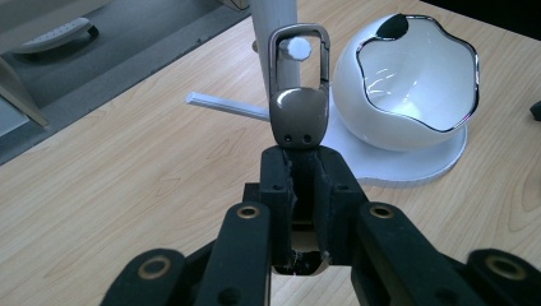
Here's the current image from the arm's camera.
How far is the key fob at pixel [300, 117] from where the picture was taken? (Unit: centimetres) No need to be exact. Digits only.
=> 10
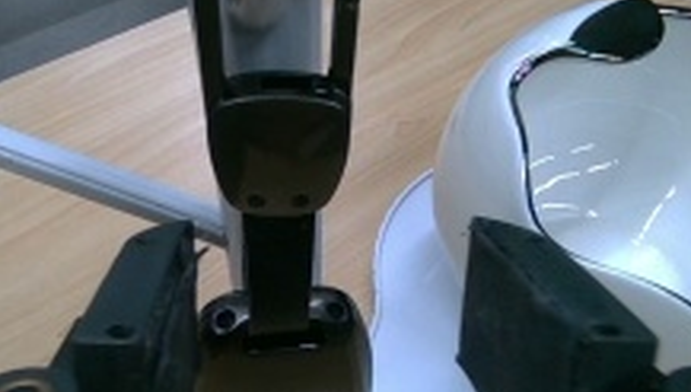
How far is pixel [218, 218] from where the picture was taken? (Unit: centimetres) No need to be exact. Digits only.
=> 13
